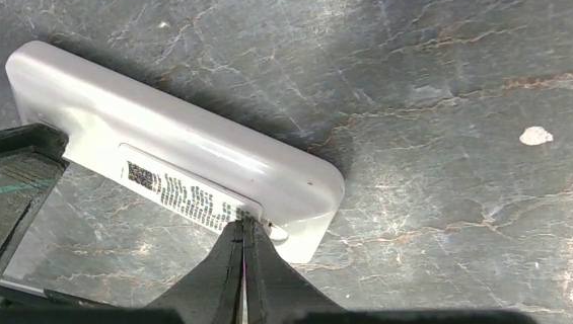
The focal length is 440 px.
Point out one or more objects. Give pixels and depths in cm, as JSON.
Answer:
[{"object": "printed label", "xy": [182, 194], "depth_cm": 15.6}]

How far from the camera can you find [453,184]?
14.0 centimetres

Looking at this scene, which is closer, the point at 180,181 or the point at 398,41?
the point at 398,41

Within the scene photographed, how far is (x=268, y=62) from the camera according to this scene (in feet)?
0.441

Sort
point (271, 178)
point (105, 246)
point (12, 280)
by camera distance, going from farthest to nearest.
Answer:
point (12, 280) → point (105, 246) → point (271, 178)

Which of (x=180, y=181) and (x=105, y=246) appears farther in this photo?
(x=105, y=246)

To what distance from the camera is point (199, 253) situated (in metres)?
0.223

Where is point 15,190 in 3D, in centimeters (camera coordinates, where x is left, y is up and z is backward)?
(9.3, -1.0, -14.1)

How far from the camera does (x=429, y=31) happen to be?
0.371 ft

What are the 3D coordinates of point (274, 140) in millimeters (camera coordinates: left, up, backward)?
(4, 7, -147)

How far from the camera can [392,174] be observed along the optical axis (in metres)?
0.146

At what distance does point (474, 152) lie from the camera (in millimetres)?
131

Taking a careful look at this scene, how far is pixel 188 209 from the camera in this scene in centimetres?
15.9

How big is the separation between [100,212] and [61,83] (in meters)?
0.102

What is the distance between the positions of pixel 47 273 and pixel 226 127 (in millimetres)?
270

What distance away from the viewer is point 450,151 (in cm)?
13.3

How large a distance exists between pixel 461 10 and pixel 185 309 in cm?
9.1
